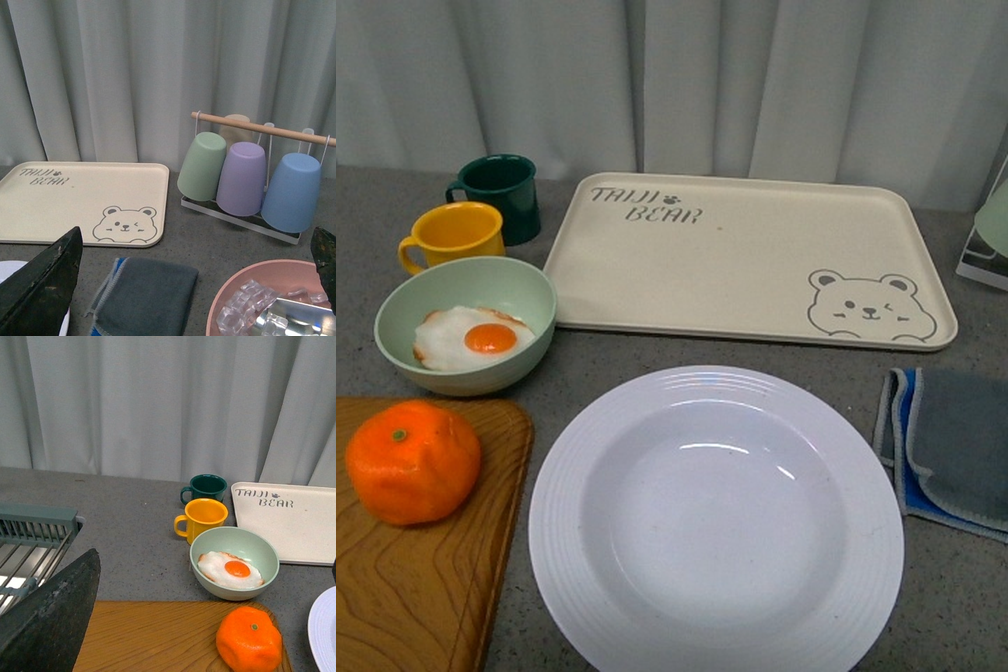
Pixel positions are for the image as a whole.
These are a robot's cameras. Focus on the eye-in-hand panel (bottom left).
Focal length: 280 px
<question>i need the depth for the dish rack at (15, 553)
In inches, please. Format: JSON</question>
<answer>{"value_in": 23.5}</answer>
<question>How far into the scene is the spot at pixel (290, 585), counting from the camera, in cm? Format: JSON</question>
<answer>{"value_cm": 43.7}</answer>
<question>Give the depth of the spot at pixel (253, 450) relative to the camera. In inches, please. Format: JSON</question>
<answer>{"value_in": 25.1}</answer>
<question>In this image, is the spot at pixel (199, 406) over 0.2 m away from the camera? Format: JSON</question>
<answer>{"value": true}</answer>
